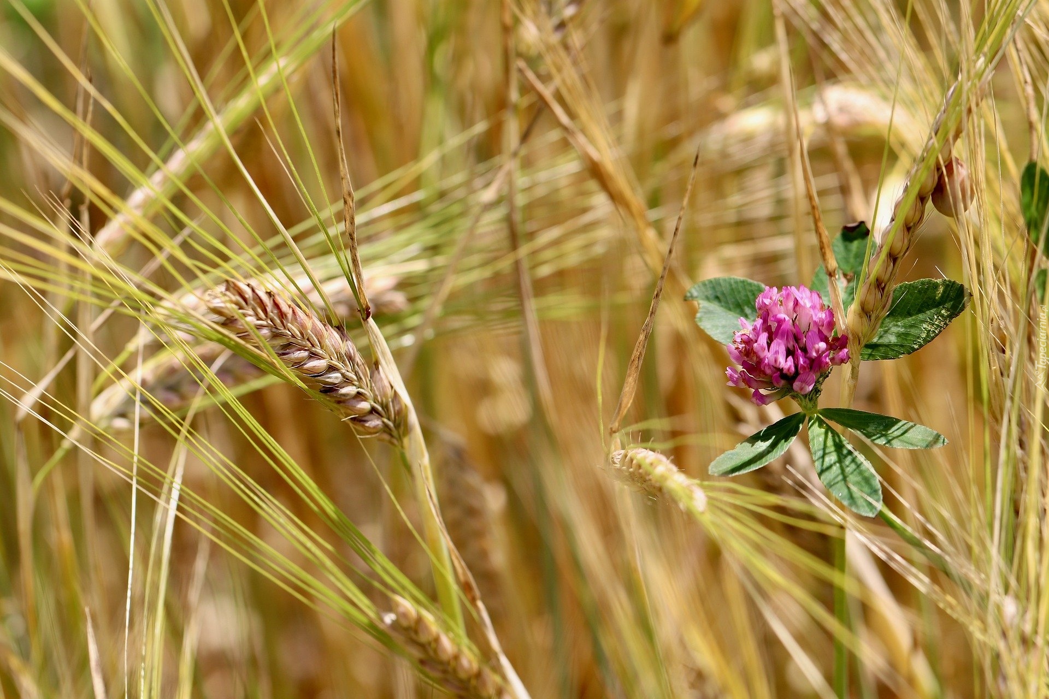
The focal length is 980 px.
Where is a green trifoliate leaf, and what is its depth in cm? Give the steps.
Pixel: (885, 428)
Edge pixels: (819, 412), (945, 443)
Size in pixels = √((945 - 819)² + (443 - 412)²) = 130 px
Physical size ≈ 2.8 cm
Distance from the camera = focal length · physical size / size in pixels = 980 · 2.8 / 130 = 21.1 cm
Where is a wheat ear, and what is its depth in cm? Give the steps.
Pixel: (905, 227)
Edge pixels: (852, 363), (959, 83)
Size in pixels = √((959 - 852)² + (363 - 83)²) = 300 px
Physical size ≈ 6.1 cm
Distance from the camera = focal length · physical size / size in pixels = 980 · 6.1 / 300 = 19.9 cm
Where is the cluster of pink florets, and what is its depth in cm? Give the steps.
Pixel: (786, 344)
Edge pixels: (740, 387), (826, 306)
Size in pixels = √((826 - 740)² + (387 - 306)²) = 118 px
Physical size ≈ 2.5 cm
Distance from the camera = focal length · physical size / size in pixels = 980 · 2.5 / 118 = 20.8 cm
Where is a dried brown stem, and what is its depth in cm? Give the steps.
Pixel: (650, 317)
Edge pixels: (613, 434), (699, 151)
Size in pixels = √((699 - 613)² + (434 - 151)²) = 296 px
Physical size ≈ 6.4 cm
Distance from the camera = focal length · physical size / size in pixels = 980 · 6.4 / 296 = 21.2 cm
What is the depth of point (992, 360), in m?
0.224
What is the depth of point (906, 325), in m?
0.213
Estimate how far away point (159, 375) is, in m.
0.310
